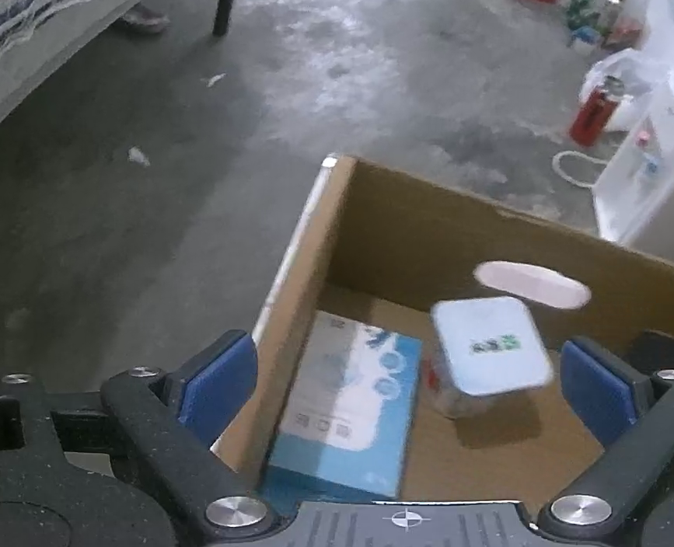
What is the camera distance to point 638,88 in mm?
1282

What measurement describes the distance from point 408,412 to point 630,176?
3.085ft

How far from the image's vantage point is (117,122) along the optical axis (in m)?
1.018

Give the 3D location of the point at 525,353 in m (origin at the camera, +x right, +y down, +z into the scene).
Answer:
(0.105, 0.047, 0.317)

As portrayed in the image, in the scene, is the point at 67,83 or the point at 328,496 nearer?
the point at 328,496

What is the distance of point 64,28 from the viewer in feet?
2.192

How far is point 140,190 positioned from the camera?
935 millimetres

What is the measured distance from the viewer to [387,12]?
60.71 inches

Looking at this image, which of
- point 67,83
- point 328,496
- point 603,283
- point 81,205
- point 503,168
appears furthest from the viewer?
point 503,168

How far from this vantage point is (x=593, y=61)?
5.524 feet

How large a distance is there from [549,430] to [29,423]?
1.101 feet

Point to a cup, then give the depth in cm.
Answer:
(484, 355), 31.4 cm

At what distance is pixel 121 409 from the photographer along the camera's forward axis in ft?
0.297

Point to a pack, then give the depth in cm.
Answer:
(345, 402), 31.9 cm

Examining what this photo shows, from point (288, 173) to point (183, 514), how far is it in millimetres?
997

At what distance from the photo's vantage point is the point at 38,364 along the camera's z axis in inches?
27.84

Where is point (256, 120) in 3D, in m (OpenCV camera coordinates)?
(-0.161, -0.295, 1.112)

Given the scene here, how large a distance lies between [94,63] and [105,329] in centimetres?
64.3

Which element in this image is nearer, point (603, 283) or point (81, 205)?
point (603, 283)
